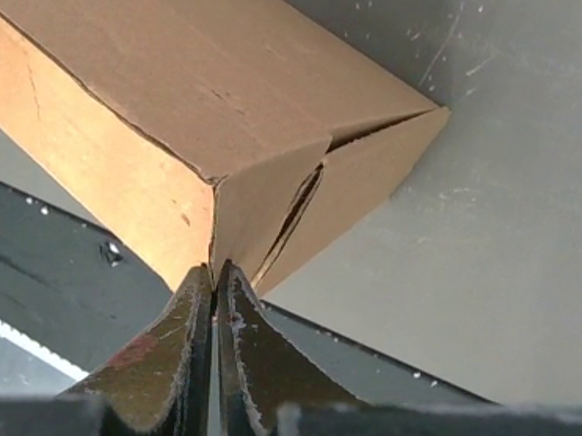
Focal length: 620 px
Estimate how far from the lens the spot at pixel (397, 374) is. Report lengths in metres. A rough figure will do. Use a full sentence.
Measured from the camera, the spot at pixel (397, 374) is 0.37 metres away.
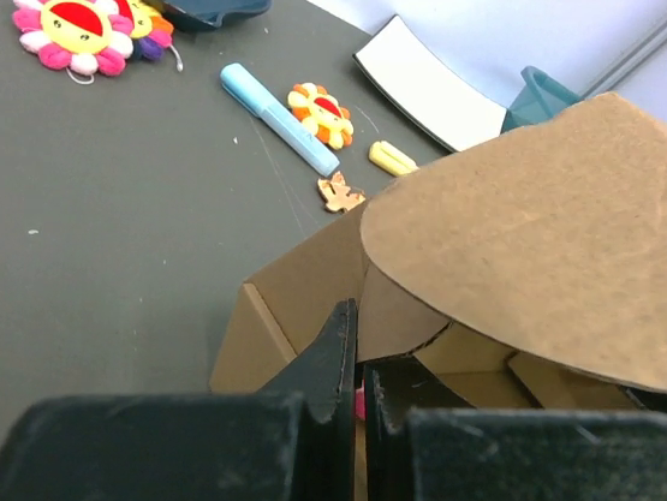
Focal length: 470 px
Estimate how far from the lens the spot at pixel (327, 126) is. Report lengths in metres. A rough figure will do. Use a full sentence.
Measured from the camera, the spot at pixel (327, 126) is 0.41 metres away.
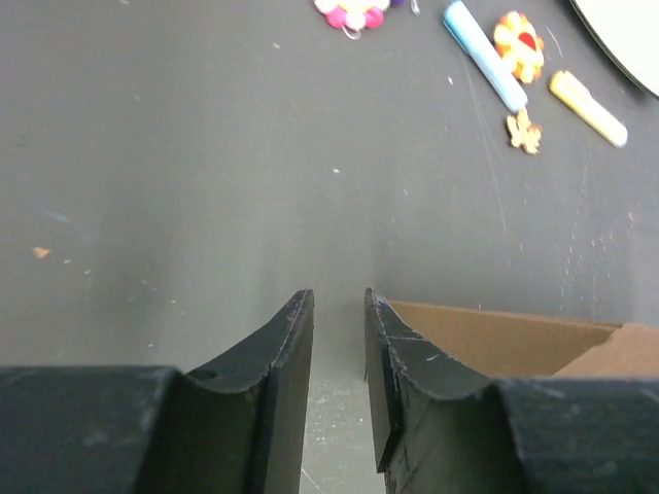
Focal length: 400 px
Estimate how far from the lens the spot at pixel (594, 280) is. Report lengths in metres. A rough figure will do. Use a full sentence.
Measured from the camera, the spot at pixel (594, 280) is 0.41 metres away.
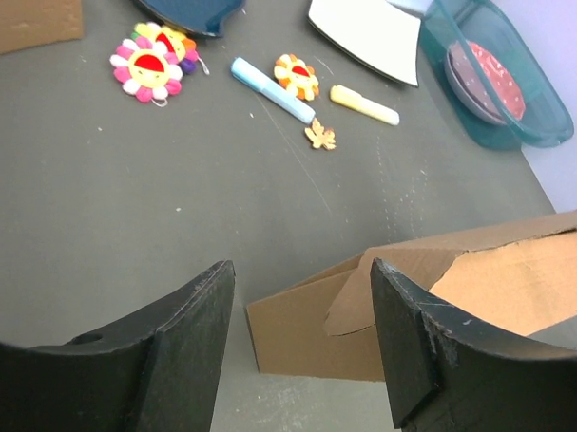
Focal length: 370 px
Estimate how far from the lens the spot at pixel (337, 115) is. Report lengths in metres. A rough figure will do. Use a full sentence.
Measured from the camera, the spot at pixel (337, 115) is 0.52 metres away.
